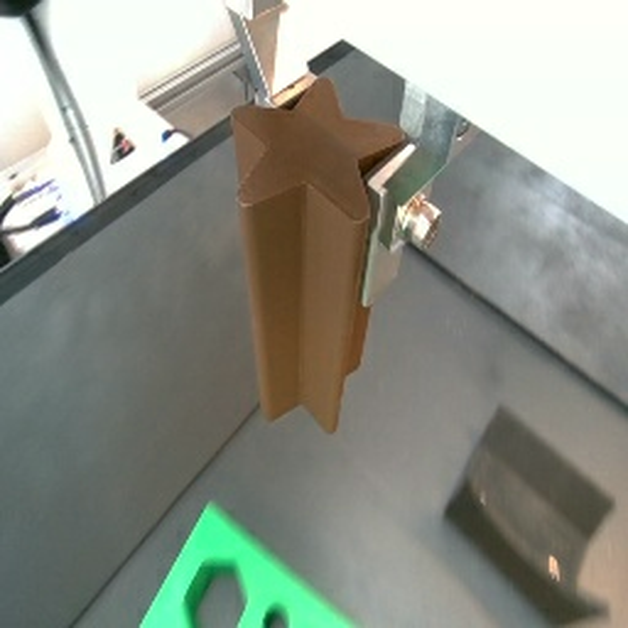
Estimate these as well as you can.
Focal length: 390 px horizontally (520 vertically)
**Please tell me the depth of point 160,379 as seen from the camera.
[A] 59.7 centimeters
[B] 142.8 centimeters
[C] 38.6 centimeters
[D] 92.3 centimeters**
C

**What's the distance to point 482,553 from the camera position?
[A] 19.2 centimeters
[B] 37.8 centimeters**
B

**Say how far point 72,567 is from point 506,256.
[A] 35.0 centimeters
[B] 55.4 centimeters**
B

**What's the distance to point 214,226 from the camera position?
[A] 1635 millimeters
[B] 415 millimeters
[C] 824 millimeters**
B

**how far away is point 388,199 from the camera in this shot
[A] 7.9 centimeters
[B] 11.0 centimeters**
B

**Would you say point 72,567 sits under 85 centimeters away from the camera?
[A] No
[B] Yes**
B

